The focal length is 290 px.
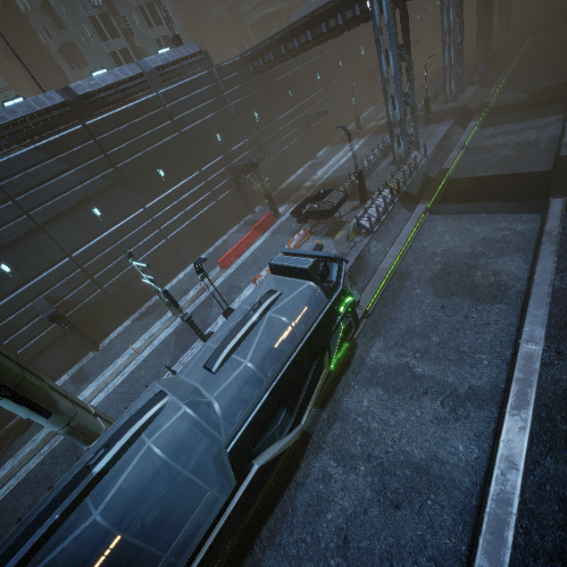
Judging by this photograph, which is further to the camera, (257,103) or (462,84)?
(462,84)

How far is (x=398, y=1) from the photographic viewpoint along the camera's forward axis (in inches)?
737

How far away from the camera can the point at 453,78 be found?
29999 mm

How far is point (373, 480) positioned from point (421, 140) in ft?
92.6

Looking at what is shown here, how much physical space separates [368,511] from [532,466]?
4.95 metres

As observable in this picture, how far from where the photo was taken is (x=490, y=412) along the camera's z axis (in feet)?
31.8

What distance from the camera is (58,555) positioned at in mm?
10427

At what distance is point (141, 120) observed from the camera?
20601 millimetres

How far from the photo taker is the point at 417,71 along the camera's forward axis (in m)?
51.0

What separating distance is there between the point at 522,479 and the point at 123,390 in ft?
57.1

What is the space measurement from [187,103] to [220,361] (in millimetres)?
22965

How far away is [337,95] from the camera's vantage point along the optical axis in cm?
3725

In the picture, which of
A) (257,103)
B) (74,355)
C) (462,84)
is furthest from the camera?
(462,84)

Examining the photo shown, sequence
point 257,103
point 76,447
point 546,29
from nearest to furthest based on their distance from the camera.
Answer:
point 76,447 → point 257,103 → point 546,29

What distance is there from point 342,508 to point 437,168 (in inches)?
960

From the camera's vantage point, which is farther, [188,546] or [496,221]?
[496,221]

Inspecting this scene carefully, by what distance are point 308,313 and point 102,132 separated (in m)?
19.1

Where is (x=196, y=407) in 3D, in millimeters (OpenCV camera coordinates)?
(-2899, 4151, 9585)

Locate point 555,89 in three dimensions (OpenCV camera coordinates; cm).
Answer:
(2552, -1817, 2668)

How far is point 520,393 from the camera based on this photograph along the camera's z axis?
914 cm

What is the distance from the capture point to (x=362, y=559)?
820 centimetres

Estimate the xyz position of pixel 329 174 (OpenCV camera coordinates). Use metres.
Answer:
(4.65, -11.13, 29.12)

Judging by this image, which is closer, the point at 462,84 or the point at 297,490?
the point at 297,490
